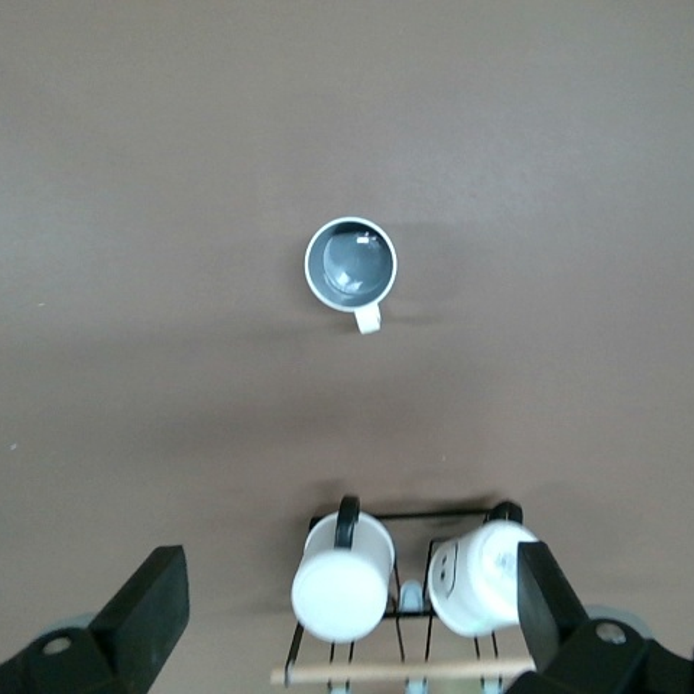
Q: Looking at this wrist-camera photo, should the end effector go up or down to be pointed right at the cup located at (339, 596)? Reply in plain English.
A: In my own camera frame, to point at the cup located at (339, 596) I have to go down.
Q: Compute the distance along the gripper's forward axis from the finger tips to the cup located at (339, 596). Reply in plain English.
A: Along the tool axis, the cup located at (339, 596) sits beyond the tool tip by 31.4 centimetres.
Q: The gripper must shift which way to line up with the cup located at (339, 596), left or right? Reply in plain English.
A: Measured against the claw, the cup located at (339, 596) lies left.
